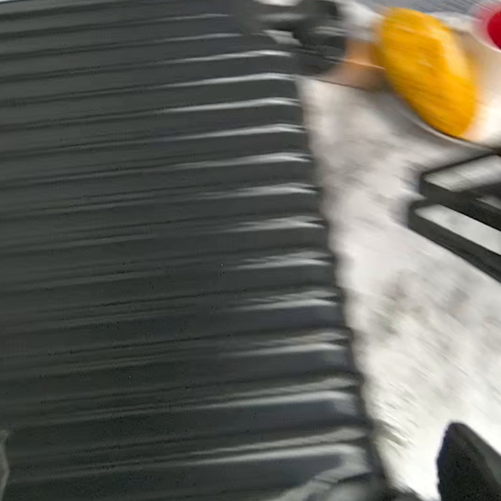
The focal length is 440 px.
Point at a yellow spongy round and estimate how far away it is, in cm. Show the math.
Position in the image: (431, 74)
Opposite edges: (382, 22), (476, 113)
Size in pixels = sqrt((476 - 382)^2 + (113 - 22)^2) = 131 px
Physical size: about 13.4 cm
Distance = focal length * physical size / size in pixels = 440 * 13.4 / 131 = 45.0 cm
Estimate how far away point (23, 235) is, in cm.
23.3
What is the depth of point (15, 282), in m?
0.224
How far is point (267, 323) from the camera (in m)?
0.222
